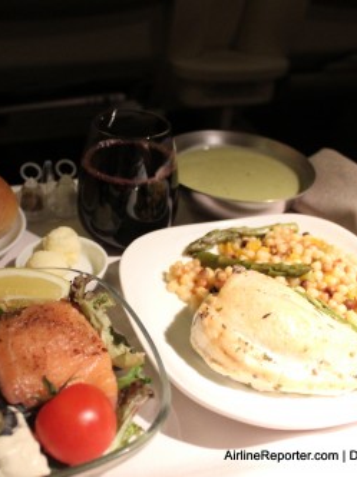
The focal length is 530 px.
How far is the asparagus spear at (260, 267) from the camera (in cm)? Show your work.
Endpoints: (192, 256), (308, 272)
Real size ≈ 7.7 cm
Size in pixels = √((308 − 192)² + (272 − 256)²) = 117 px
Depth = focal length × real size / size in pixels = 530 × 7.7 / 117 = 34.9 cm
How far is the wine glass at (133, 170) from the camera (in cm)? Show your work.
Endpoints: (122, 108), (122, 249)
Real size ≈ 9.7 cm
Size in pixels = 249 − 108 = 141 px
Depth = focal length × real size / size in pixels = 530 × 9.7 / 141 = 36.5 cm
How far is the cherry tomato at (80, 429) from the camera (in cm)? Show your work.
Endpoints: (75, 383), (75, 465)
Real size ≈ 3.5 cm
Size in pixels = 465 − 383 = 82 px
Depth = focal length × real size / size in pixels = 530 × 3.5 / 82 = 22.6 cm
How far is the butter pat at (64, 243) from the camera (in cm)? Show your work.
Endpoints: (43, 238), (78, 260)
Real size ≈ 2.8 cm
Size in pixels = √((78 − 43)² + (260 − 238)²) = 41 px
Depth = focal length × real size / size in pixels = 530 × 2.8 / 41 = 36.2 cm
